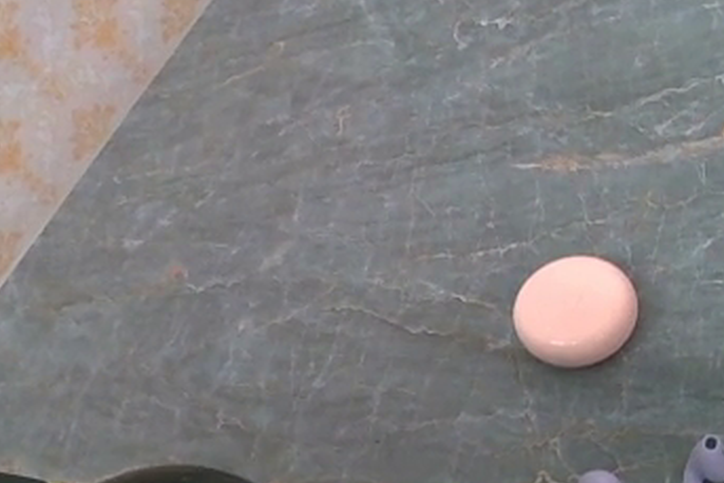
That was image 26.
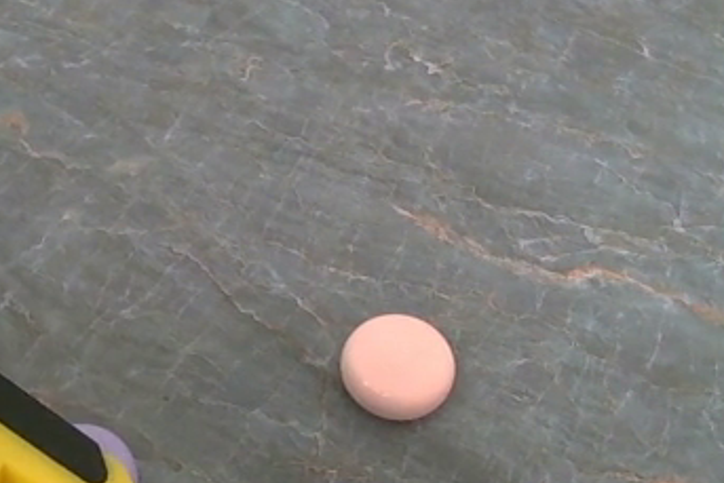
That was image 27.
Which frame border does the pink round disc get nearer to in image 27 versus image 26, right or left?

left

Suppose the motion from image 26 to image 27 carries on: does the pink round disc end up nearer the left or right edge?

left

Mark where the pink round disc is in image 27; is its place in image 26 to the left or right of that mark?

right

